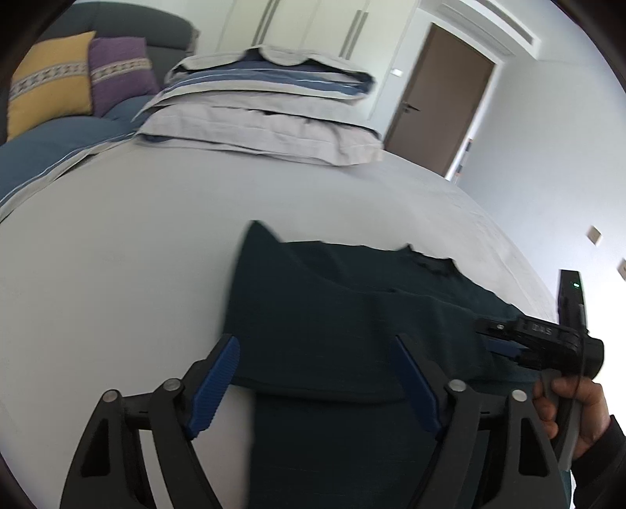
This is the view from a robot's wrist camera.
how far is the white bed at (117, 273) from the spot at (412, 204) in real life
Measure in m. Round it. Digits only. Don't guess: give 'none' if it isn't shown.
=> 0.61
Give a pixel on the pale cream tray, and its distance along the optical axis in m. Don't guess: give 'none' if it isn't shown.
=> none
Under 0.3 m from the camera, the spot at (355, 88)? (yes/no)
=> no
